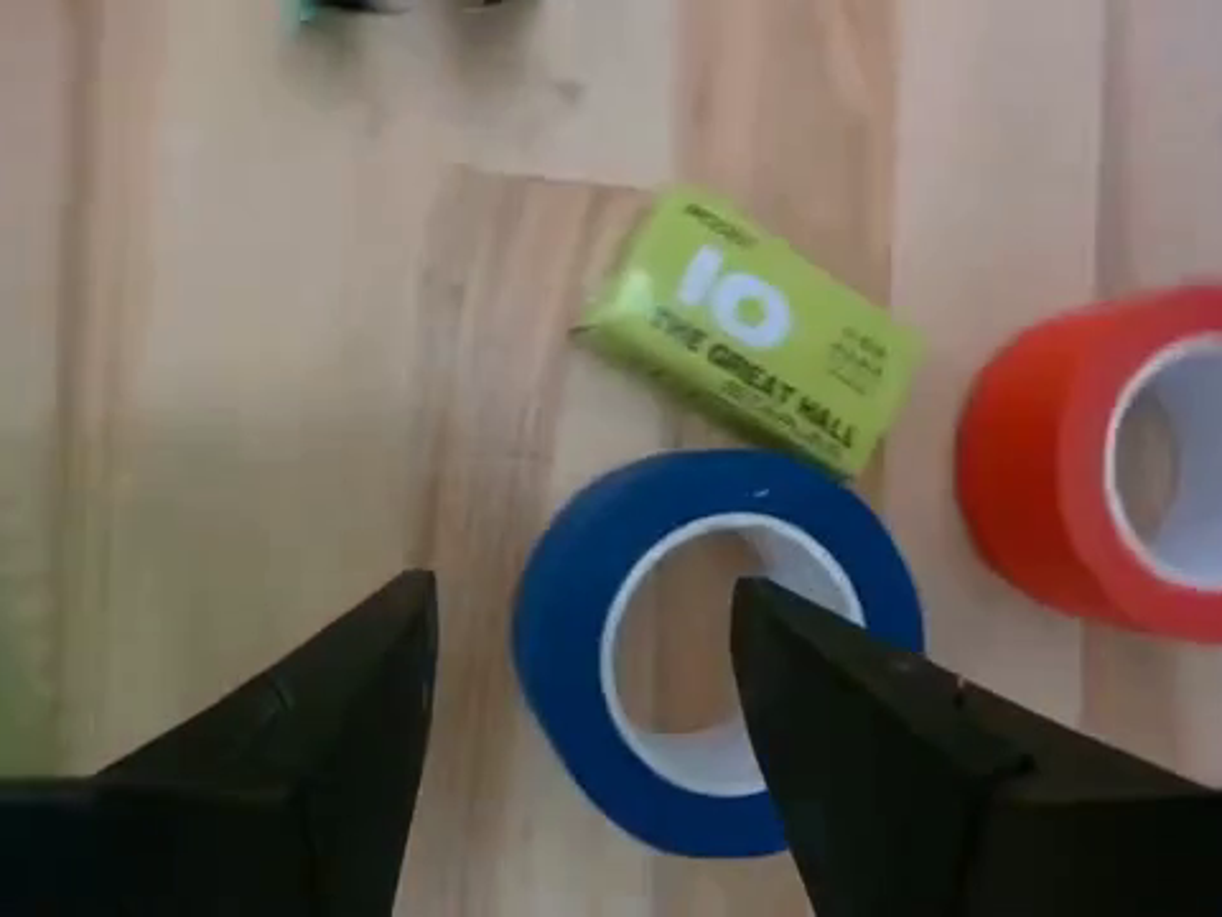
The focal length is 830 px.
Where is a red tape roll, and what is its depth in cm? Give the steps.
Position in the image: (1207, 582)
Opposite edges: (1137, 299), (1137, 627)
Apparent size = 627 - 299 = 328 px
Physical size ~ 5.3 cm
Depth = focal length * physical size / apparent size = 830 * 5.3 / 328 = 13.4 cm
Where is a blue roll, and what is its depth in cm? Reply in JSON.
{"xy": [670, 780], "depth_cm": 11.8}
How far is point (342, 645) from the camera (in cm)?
8.3
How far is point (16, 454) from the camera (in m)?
0.130
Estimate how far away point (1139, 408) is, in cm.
16.1
